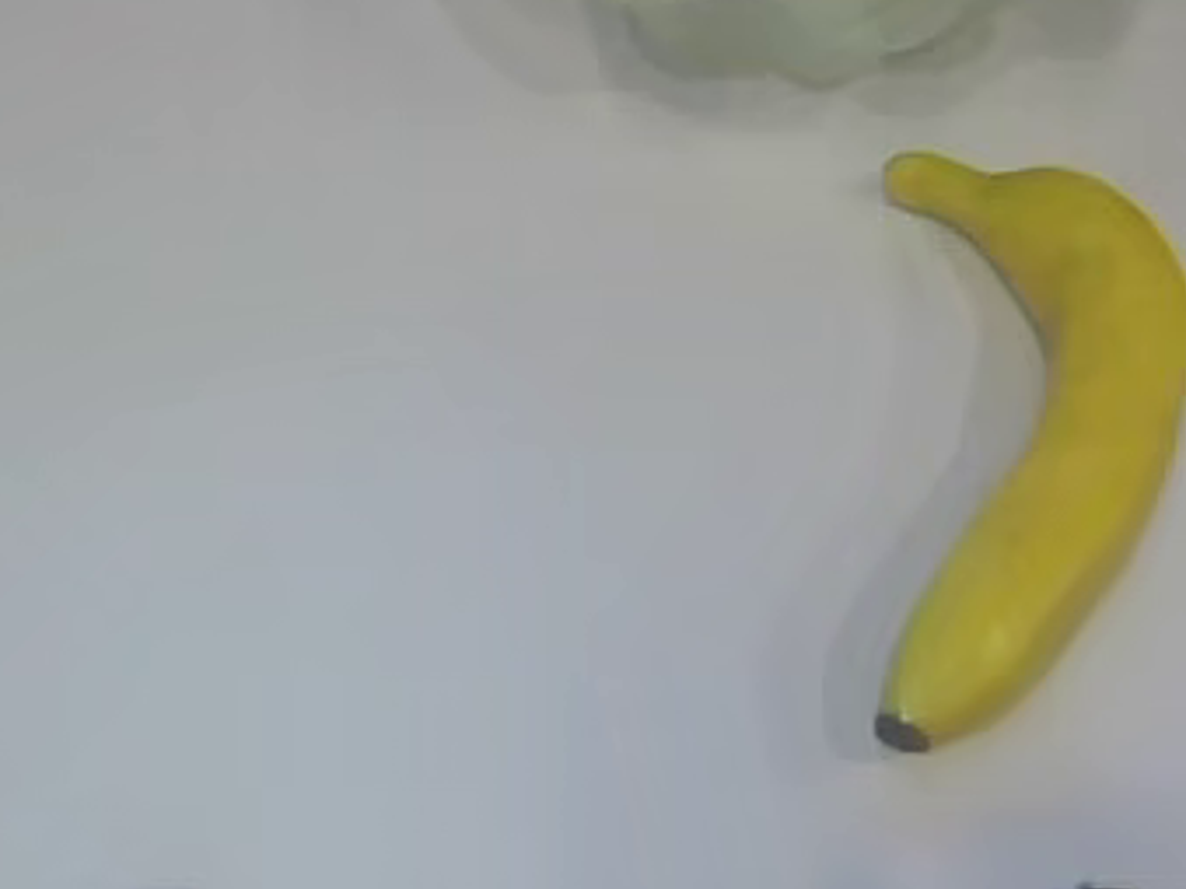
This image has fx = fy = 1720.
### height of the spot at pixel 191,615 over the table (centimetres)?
0.0 cm.

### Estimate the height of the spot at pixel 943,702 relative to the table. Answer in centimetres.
2.7 cm.

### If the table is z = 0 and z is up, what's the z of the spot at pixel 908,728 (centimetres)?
2.2 cm.

